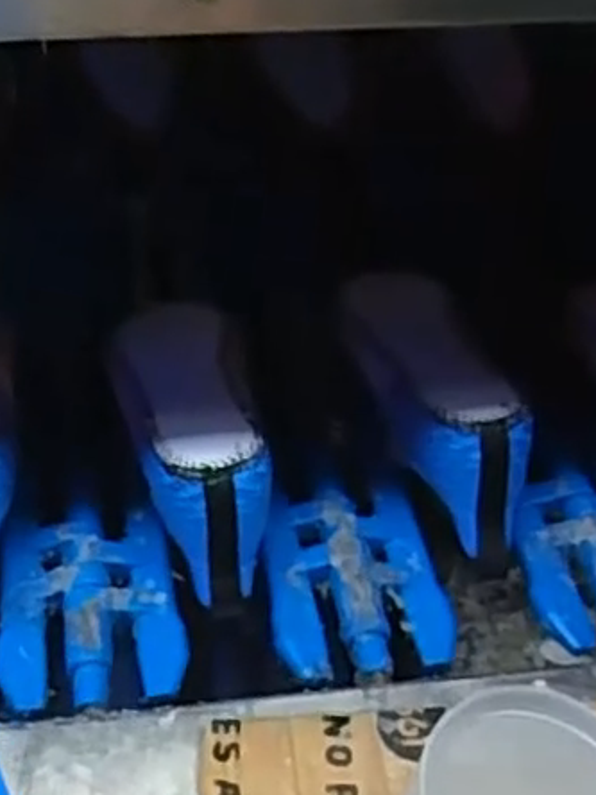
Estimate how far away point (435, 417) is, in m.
0.603
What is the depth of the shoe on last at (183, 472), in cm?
61.0
